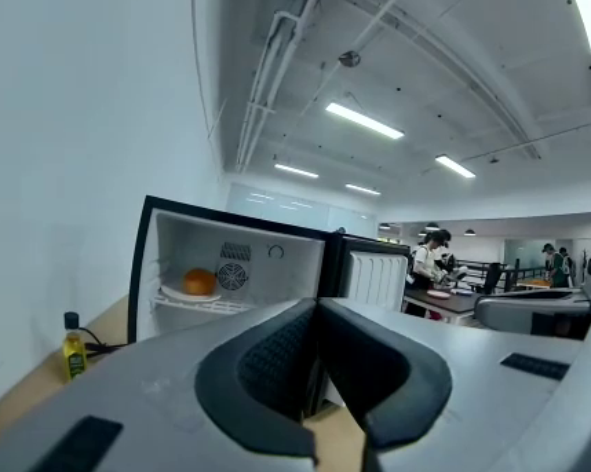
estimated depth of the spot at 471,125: 250.3 centimeters.
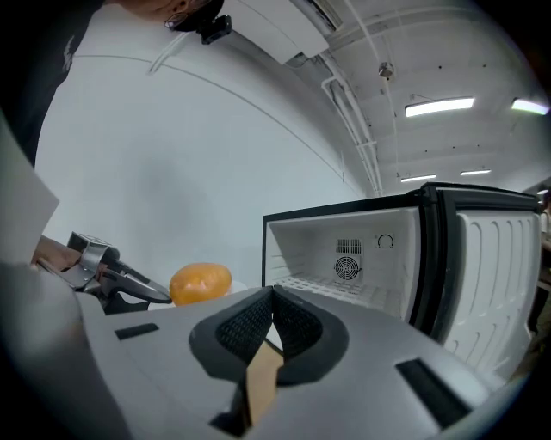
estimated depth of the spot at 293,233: 46.1 centimeters.
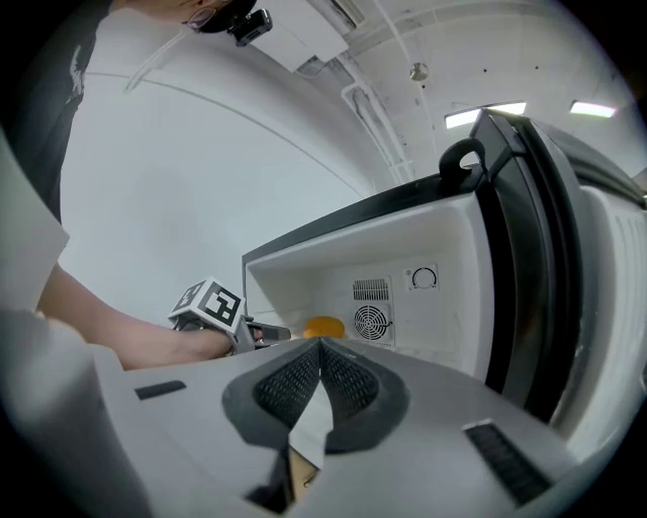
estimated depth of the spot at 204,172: 47.6 centimeters.
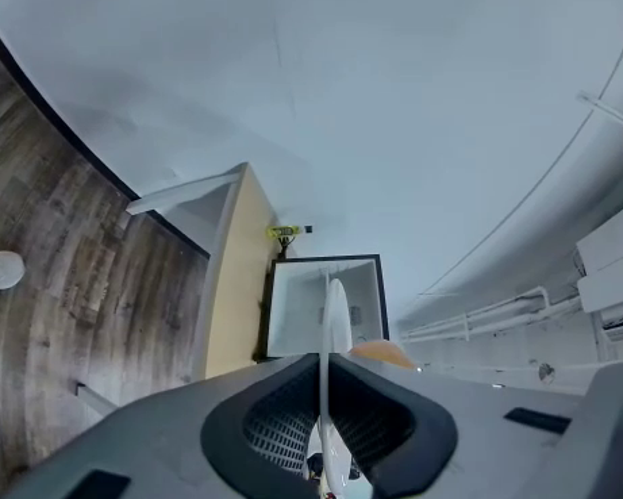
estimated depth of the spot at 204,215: 101.4 centimeters.
